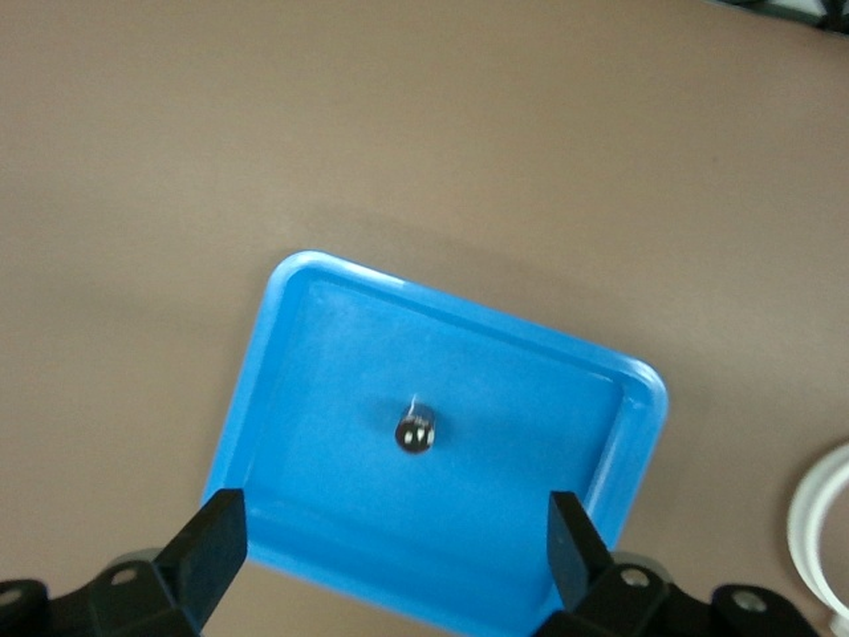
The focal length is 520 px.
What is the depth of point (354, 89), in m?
0.422
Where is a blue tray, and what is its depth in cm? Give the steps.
Location: (431, 536)
Edges: (236, 390), (623, 521)
Span in pixels = √((623 − 236)² + (521 − 390)²) = 409 px
Real span ≈ 33.3 cm
Distance = focal length × real span ÷ span in pixels = 520 × 33.3 ÷ 409 = 42.3 cm
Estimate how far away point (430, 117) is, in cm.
42.1
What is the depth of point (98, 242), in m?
0.439
